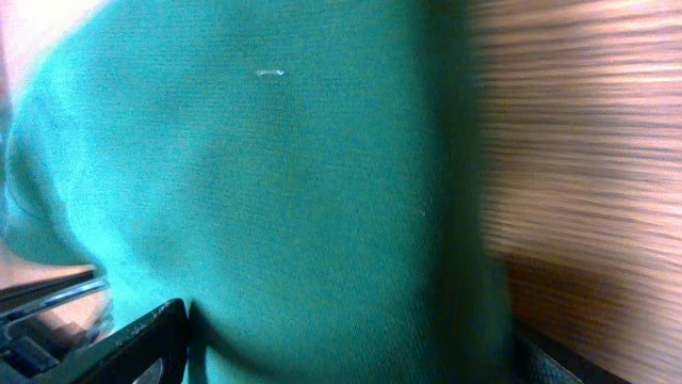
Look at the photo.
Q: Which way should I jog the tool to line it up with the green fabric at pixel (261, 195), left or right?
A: Left
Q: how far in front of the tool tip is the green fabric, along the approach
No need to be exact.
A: About 0.03 metres
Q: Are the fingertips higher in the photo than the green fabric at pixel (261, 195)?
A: No
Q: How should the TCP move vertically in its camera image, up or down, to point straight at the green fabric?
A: Up
